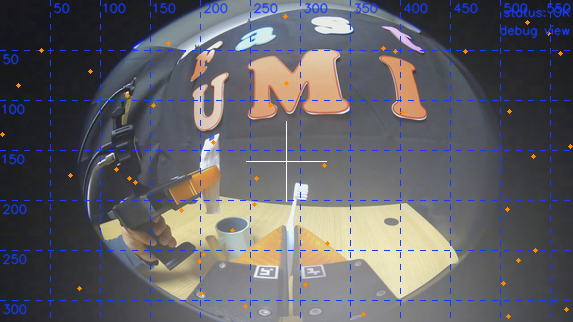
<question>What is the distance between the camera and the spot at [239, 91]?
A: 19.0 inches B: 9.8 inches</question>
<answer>A</answer>
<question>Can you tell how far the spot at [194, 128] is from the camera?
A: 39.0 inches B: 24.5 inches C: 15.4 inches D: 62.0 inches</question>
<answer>B</answer>
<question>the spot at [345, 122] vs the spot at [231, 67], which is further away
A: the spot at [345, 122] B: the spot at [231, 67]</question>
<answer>B</answer>
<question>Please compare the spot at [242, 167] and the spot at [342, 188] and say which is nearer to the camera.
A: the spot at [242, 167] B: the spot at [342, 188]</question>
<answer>B</answer>
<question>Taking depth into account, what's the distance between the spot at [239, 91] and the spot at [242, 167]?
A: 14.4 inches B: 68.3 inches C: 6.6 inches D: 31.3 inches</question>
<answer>A</answer>
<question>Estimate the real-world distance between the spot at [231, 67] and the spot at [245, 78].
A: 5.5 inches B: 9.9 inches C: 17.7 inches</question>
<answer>A</answer>
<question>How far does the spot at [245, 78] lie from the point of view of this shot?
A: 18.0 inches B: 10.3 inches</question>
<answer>A</answer>
